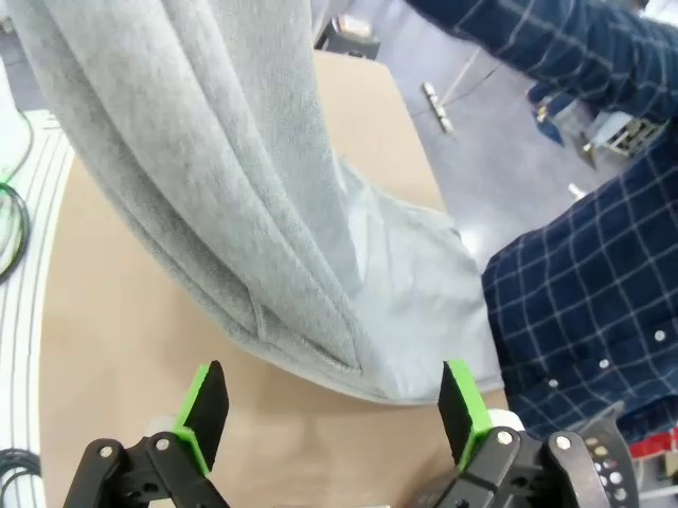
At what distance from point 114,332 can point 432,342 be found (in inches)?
15.29

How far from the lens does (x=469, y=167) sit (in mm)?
2127

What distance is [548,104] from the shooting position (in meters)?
2.778

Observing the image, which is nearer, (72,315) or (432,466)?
(72,315)

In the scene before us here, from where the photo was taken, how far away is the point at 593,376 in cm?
41.0

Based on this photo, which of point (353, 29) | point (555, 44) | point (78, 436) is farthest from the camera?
point (353, 29)

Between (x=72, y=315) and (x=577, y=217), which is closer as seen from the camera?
(x=72, y=315)

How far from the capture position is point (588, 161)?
2859 millimetres

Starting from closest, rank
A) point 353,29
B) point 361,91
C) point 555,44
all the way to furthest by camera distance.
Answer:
point 555,44 → point 361,91 → point 353,29

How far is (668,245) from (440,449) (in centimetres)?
36.3

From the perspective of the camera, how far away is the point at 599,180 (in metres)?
2.772

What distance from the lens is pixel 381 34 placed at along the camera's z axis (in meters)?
2.636

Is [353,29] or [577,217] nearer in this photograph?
[577,217]

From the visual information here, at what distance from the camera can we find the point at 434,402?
45.2cm

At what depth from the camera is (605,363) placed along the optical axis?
395 millimetres

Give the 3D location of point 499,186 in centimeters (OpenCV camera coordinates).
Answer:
(96.3, -48.7, 215.2)

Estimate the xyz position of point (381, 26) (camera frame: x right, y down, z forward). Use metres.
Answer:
(0.349, -1.975, 2.721)

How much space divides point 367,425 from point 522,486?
1.165 feet

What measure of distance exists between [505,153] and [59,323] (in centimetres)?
259.8

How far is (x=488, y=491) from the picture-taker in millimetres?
73

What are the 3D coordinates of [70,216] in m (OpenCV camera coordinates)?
(-0.342, -0.065, 0.405)

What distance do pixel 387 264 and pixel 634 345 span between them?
0.342m

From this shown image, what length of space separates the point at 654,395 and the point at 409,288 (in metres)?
0.374
